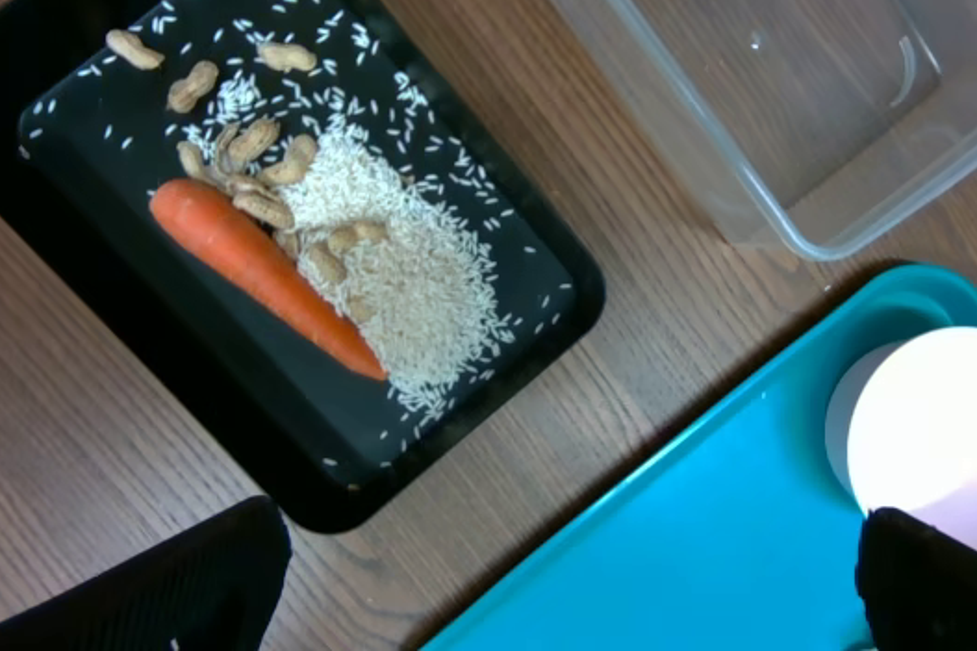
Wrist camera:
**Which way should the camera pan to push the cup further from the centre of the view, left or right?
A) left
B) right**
A

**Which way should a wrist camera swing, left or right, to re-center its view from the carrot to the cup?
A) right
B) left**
A

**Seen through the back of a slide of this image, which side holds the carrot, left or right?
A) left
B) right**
B

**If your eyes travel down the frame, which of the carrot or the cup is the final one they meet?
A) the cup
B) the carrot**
A

